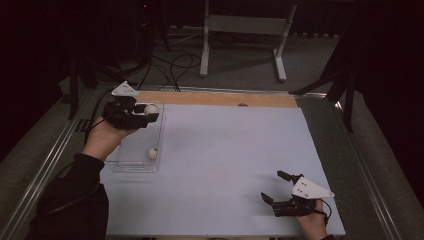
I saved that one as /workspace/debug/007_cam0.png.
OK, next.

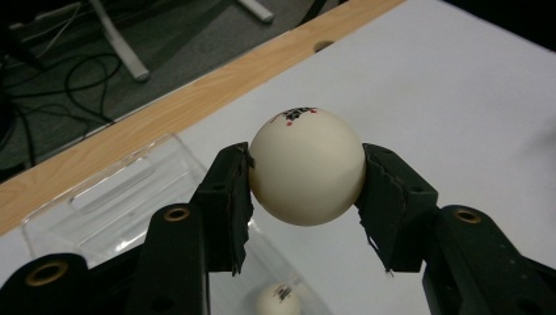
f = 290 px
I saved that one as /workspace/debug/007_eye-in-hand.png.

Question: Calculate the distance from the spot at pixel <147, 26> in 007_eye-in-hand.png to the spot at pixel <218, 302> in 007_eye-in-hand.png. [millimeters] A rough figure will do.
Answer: 1717 mm

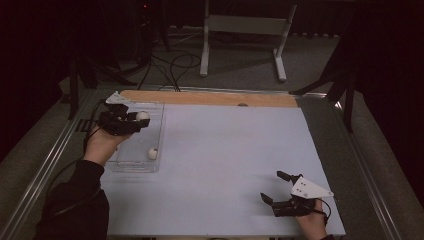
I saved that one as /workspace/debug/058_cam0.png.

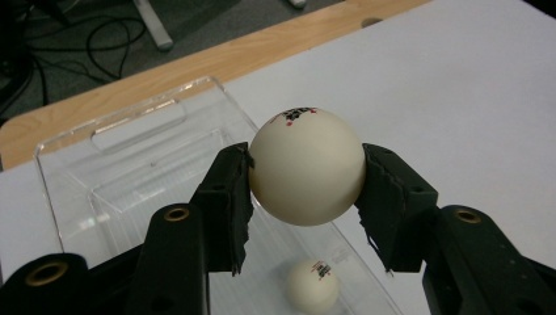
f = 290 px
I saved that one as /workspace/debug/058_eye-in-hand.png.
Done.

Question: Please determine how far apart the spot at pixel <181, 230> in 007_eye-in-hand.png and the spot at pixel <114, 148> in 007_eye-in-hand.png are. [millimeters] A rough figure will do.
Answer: 400 mm

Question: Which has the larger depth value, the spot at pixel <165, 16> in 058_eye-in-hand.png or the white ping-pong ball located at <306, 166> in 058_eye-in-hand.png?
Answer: the spot at pixel <165, 16> in 058_eye-in-hand.png

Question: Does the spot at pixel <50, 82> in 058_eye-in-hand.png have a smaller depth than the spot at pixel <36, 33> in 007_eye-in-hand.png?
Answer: yes

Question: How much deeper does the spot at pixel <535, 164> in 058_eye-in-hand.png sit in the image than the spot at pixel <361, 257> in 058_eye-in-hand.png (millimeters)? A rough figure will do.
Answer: 67 mm

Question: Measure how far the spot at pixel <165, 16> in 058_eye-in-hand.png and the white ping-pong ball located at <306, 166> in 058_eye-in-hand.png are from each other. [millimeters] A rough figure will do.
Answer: 1662 mm

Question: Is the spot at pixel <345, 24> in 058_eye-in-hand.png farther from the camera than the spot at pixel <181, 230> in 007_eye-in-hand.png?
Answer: yes

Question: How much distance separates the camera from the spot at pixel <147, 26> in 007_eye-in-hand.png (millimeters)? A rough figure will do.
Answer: 1590 mm

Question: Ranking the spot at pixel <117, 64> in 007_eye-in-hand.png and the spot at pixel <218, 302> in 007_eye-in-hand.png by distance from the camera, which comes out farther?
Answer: the spot at pixel <117, 64> in 007_eye-in-hand.png

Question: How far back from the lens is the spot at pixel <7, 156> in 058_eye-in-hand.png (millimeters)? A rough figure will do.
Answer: 319 mm

